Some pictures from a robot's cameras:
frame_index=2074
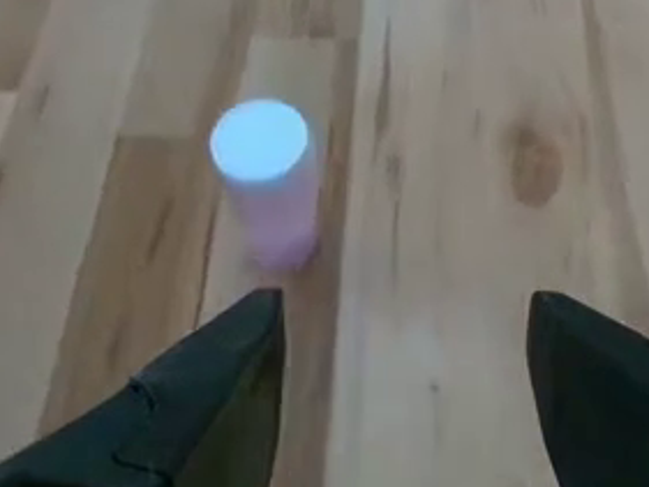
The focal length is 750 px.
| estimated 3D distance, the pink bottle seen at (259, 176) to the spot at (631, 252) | 13 centimetres |
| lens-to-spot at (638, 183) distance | 25 centimetres |
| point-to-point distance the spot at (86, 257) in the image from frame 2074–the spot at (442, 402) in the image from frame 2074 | 13 centimetres |
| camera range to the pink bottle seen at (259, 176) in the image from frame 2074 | 19 centimetres |
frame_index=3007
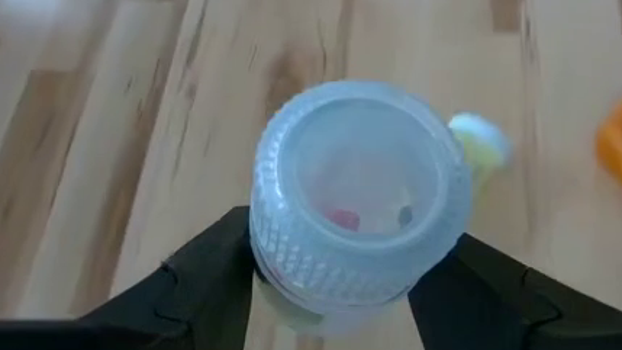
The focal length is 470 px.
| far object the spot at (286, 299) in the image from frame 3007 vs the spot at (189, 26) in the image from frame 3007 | the spot at (189, 26) in the image from frame 3007 |
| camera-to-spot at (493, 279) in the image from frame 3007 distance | 7 centimetres |
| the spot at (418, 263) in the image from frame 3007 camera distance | 8 centimetres |
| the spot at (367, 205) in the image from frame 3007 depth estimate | 8 centimetres |
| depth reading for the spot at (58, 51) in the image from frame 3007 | 26 centimetres |
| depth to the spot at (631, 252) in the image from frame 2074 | 24 centimetres |
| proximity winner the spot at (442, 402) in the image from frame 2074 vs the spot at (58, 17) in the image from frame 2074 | the spot at (442, 402) in the image from frame 2074 |
